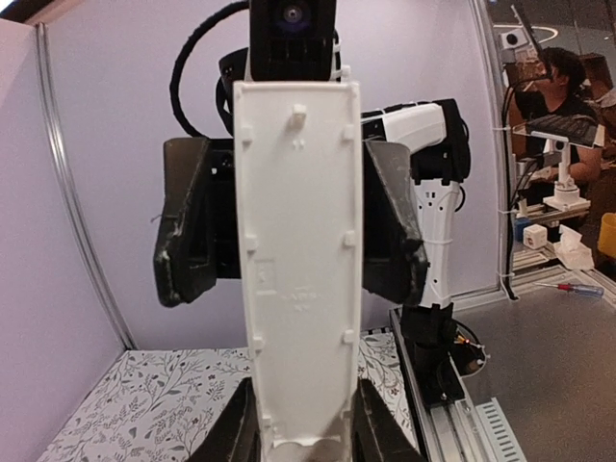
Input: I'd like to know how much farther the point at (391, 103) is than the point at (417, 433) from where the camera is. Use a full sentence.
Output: From the viewpoint, the point at (391, 103) is farther than the point at (417, 433) by approximately 18.9cm.
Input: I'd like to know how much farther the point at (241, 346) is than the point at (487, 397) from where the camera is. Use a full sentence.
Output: From the viewpoint, the point at (241, 346) is farther than the point at (487, 397) by approximately 37.0cm.
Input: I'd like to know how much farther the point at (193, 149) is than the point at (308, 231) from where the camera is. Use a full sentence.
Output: From the viewpoint, the point at (193, 149) is farther than the point at (308, 231) by approximately 5.0cm.
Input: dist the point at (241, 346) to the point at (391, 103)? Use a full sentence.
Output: A straight line from the point at (241, 346) to the point at (391, 103) would be 67.4cm long.
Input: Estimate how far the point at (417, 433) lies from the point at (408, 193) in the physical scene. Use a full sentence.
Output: The distance from the point at (408, 193) to the point at (417, 433) is 47.5cm.
